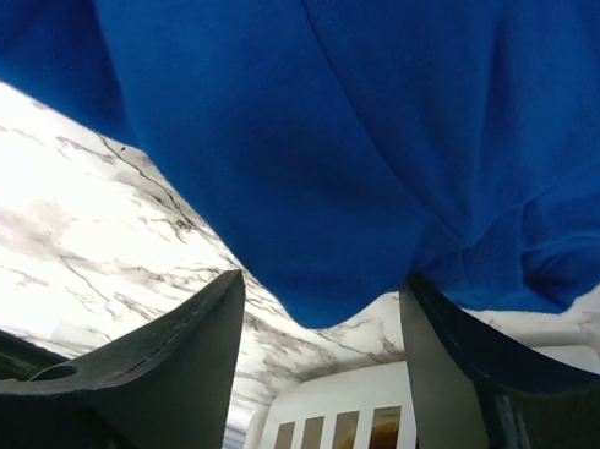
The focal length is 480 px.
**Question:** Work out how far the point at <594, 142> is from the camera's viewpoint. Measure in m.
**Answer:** 0.095

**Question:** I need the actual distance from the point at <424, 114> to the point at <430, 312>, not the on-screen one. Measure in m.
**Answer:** 0.043

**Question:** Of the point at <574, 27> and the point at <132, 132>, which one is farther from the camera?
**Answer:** point at <132, 132>

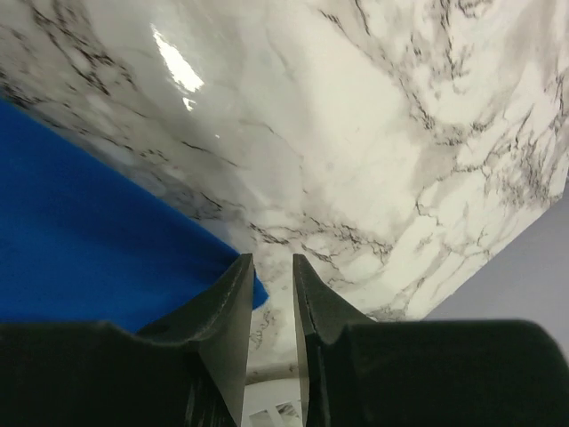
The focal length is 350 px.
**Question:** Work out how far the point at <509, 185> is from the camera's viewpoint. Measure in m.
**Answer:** 0.285

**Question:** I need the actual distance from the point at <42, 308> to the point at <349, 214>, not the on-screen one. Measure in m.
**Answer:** 0.150

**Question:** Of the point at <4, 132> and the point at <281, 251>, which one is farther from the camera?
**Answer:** point at <281, 251>

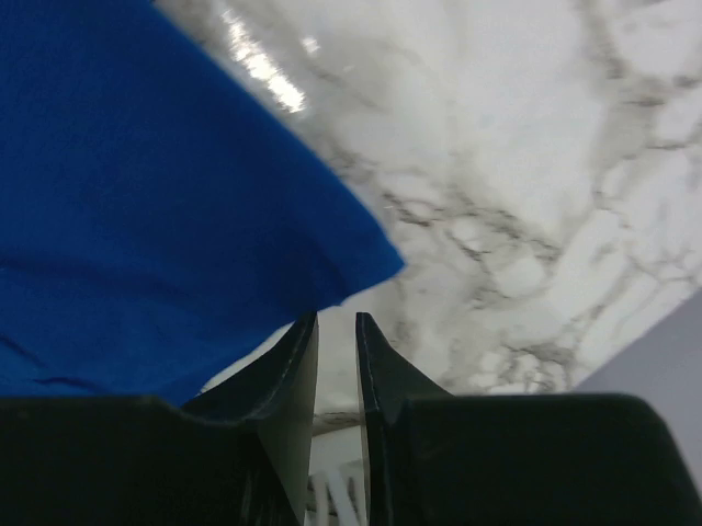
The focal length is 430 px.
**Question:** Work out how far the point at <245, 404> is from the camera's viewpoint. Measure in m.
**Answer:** 0.074

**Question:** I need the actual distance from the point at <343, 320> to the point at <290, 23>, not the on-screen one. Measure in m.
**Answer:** 0.124

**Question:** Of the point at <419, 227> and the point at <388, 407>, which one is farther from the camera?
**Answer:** point at <419, 227>

